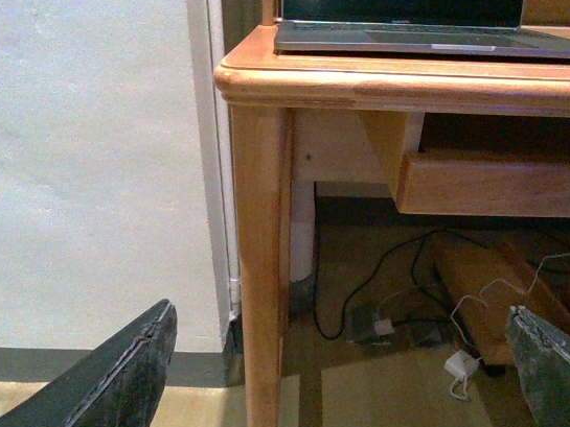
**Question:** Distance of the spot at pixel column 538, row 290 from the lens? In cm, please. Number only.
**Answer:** 102

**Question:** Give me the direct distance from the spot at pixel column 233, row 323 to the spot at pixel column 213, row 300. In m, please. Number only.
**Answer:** 0.11

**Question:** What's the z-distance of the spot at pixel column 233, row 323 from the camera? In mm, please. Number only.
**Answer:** 884

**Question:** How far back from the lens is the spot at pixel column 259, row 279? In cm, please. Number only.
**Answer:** 39

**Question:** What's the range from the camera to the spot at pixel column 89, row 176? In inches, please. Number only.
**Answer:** 26

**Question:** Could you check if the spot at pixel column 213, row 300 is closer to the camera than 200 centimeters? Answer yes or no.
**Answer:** Yes.

